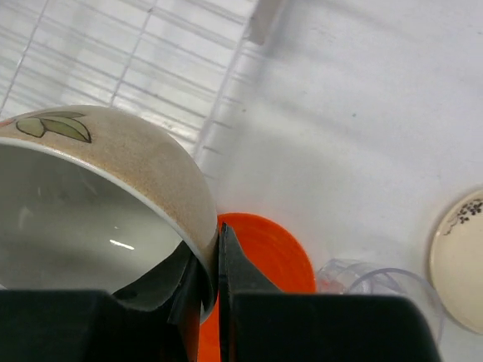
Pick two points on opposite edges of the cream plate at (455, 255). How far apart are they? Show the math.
True span ≈ 11.5 cm
Edges: (456, 204), (456, 319)
Span in pixels = 319 - 204 = 115 px
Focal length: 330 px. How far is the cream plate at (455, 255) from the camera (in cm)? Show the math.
Distance = focal length · true span / span in pixels = 330 · 11.5 / 115 = 33.0 cm
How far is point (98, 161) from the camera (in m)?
0.092
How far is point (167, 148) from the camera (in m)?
0.120
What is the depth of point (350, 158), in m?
0.332
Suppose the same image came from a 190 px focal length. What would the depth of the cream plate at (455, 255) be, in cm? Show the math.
Distance = focal length · true span / span in pixels = 190 · 11.5 / 115 = 19.0 cm
